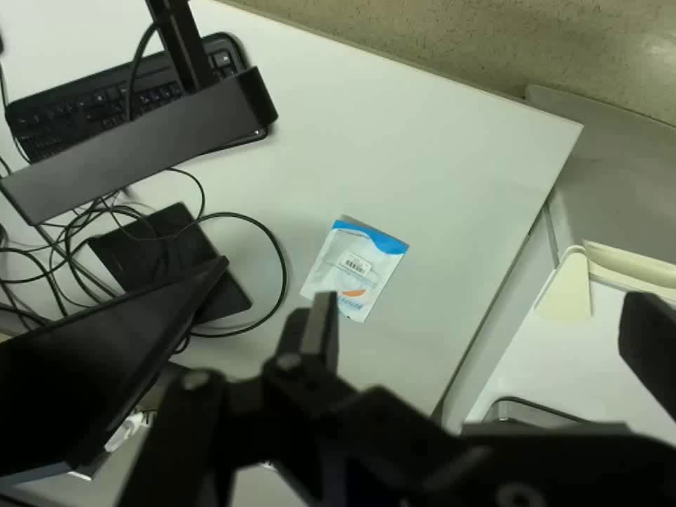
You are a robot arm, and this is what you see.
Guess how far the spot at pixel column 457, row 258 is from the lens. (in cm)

Its depth is about 86.6 centimetres.

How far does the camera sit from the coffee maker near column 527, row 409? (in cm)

Roughly 79.6 centimetres.

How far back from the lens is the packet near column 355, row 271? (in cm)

It's about 93.6 centimetres away.

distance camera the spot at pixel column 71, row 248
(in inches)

It's about 42.2 inches away.

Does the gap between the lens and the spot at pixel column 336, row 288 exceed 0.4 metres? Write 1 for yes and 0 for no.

1

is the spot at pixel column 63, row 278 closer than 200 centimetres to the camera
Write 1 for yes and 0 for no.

1

